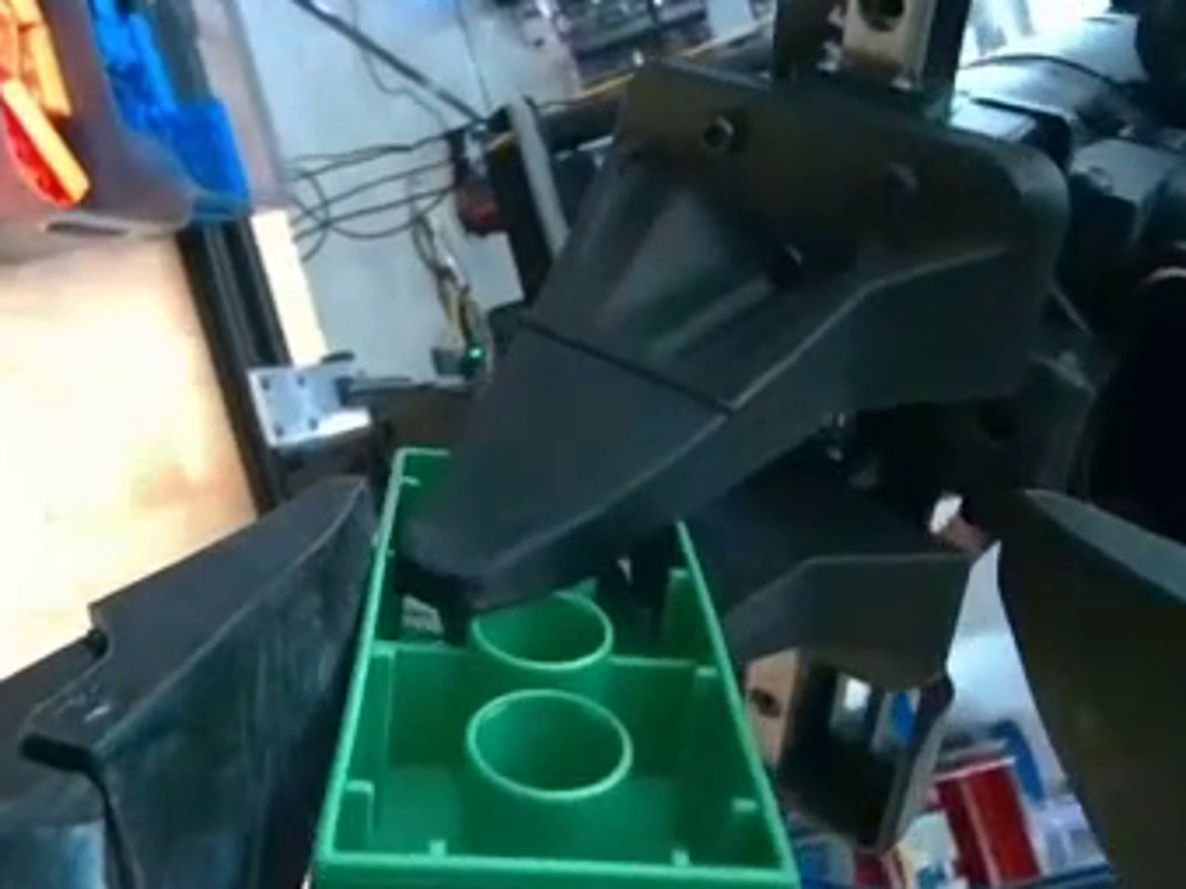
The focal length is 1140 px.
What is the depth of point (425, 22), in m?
4.90
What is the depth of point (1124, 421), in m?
0.16
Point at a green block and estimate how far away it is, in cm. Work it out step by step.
Pixel: (551, 817)
Edges: (350, 695), (765, 778)
Apparent span = sqrt((765 - 350)**2 + (778 - 695)**2) = 423 px
Physical span ~ 3.3 cm
Distance = focal length * physical span / apparent span = 1140 * 3.3 / 423 = 8.9 cm
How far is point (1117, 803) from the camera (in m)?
0.09
